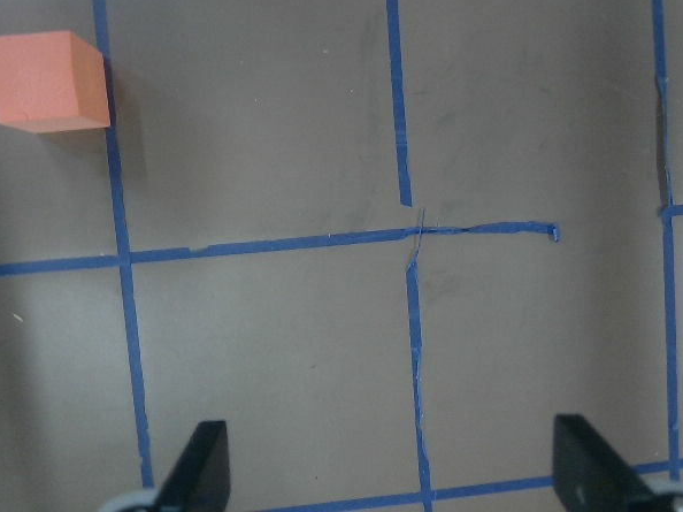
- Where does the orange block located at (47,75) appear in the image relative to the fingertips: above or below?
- In the image, the orange block located at (47,75) is above the fingertips.
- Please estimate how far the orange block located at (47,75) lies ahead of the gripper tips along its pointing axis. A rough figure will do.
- Roughly 24cm.
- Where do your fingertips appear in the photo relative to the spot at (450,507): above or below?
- The fingertips appear above the spot at (450,507) in the photo.
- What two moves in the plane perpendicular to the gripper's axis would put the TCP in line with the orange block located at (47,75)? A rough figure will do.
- The gripper should go 23cm left and 15cm up.
